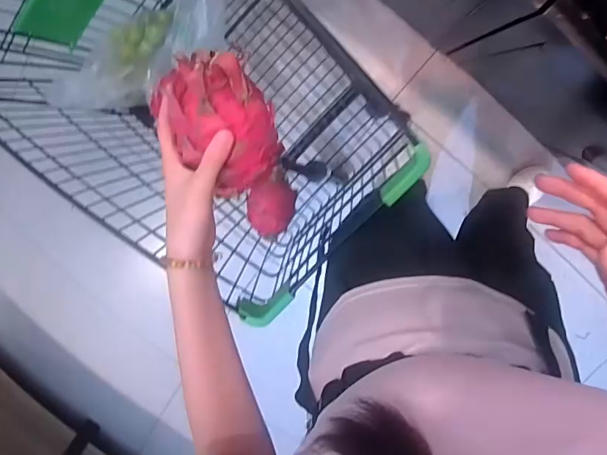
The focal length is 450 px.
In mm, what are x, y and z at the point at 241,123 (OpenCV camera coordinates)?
(-52, -84, 362)

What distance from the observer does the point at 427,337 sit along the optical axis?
375 mm

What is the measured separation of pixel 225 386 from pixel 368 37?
37.87 inches

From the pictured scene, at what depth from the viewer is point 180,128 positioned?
378mm

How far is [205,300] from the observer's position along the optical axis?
1.275 ft

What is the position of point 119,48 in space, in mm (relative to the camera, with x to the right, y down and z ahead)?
(-361, -332, 756)

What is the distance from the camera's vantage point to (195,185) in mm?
371

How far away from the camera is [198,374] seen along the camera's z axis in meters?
0.378

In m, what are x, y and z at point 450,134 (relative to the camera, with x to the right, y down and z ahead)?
(0.385, -0.254, 1.145)

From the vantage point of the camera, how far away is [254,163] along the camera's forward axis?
0.384 meters

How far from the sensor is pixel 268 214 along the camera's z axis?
0.787 metres

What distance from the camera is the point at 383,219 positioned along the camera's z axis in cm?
71.1

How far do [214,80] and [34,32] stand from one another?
55.5 centimetres

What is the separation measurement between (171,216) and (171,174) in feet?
0.120

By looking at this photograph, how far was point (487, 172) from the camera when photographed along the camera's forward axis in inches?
46.08
